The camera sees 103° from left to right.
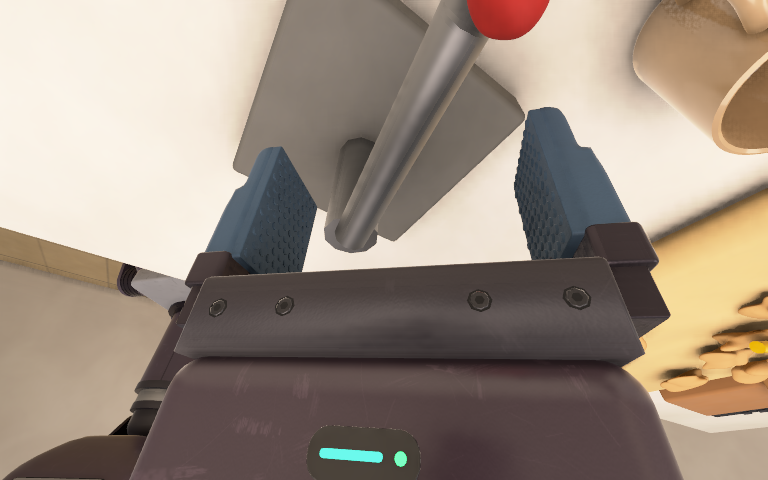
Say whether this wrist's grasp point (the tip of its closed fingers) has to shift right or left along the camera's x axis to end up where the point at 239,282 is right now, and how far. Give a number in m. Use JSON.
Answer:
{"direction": "left", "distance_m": 0.044}

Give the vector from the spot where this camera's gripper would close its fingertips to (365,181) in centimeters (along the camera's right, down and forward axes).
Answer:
(-1.7, 0.0, 3.0)

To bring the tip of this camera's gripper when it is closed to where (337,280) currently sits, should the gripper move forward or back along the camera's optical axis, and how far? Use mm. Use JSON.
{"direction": "back", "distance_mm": 56}

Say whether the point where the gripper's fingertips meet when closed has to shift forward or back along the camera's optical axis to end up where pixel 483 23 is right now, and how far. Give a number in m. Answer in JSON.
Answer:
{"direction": "back", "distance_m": 0.037}

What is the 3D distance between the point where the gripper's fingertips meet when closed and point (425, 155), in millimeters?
138

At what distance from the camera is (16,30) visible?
225mm

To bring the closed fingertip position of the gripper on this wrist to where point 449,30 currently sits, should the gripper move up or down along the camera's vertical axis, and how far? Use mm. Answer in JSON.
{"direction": "up", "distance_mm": 41}

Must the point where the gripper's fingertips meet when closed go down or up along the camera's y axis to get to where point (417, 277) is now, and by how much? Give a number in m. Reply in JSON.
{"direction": "down", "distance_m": 0.039}

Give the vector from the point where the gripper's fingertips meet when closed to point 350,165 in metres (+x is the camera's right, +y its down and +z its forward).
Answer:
(-0.032, -0.024, 0.095)

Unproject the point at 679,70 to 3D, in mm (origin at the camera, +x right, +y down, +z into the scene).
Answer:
(177, -101, 183)

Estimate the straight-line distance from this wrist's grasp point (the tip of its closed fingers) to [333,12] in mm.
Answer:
125

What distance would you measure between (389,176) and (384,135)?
20 millimetres

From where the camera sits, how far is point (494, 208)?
348 millimetres

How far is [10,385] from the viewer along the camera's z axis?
152.6 centimetres

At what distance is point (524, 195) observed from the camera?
11.4 centimetres

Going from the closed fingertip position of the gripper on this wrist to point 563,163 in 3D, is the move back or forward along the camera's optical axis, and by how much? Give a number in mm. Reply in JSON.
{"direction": "back", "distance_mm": 42}

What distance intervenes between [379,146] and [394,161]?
10 millimetres

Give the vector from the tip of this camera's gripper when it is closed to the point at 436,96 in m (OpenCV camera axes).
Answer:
(0.013, -0.026, -0.008)

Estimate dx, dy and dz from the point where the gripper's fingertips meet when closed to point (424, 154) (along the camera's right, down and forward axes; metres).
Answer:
(0.026, -0.041, 0.128)

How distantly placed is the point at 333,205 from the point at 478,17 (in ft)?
0.438
